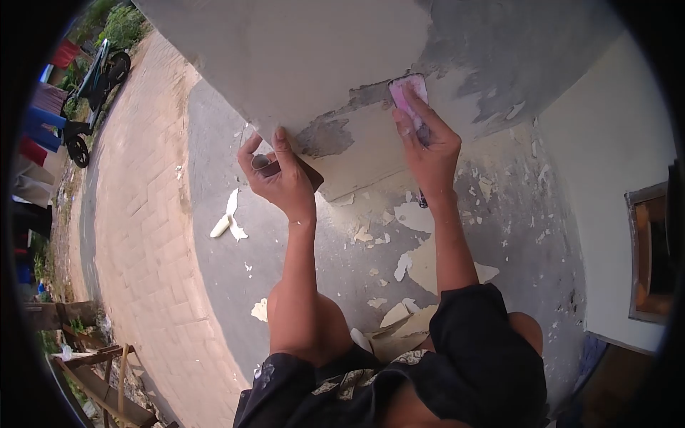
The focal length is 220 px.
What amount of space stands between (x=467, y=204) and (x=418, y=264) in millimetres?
236

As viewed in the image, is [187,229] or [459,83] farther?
[187,229]

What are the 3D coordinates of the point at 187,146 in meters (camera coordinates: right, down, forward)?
(-0.850, -0.364, 0.882)

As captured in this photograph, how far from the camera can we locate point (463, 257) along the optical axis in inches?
11.72

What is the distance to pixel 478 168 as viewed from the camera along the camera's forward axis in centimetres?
59.4

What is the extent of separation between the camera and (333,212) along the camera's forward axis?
653 millimetres

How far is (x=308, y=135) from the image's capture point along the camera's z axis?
257mm

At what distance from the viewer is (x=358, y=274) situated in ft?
2.062

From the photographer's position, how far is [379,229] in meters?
0.630

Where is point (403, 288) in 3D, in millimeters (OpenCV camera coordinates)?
(159, 213, 603)

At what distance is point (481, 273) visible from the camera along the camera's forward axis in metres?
0.560

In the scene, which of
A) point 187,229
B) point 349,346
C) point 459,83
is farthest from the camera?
point 187,229

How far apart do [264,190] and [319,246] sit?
16.89 inches

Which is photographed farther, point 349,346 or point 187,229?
point 187,229

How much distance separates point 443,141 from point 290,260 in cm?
23.8

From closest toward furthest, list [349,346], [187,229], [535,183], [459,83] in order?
[459,83]
[349,346]
[535,183]
[187,229]

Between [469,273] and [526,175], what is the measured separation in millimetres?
535

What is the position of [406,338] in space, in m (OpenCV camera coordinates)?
(0.169, 0.359, 0.550)

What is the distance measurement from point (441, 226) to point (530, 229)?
21.31 inches

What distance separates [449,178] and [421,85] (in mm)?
118

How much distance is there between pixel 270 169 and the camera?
0.239 m

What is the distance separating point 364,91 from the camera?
21.4 centimetres
